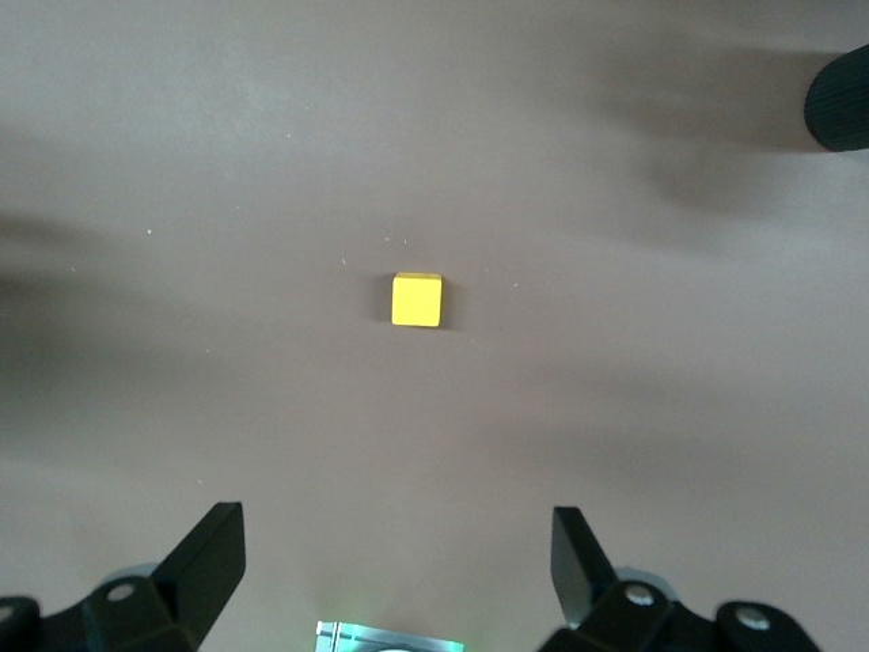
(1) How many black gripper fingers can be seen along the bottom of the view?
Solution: There are two gripper fingers.
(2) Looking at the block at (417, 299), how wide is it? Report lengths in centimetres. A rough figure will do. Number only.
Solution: 5
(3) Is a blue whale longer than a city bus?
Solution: Yes, an adult blue whale is usually about twice as long as a city bus.
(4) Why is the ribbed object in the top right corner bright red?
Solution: It isn't red; the ribbed object in that corner is very dark, almost black.
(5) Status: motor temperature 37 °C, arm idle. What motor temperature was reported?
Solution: 37 °C
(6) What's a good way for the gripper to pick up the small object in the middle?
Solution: Grip it gently by opposite sides.
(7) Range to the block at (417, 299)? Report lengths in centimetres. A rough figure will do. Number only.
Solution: 54
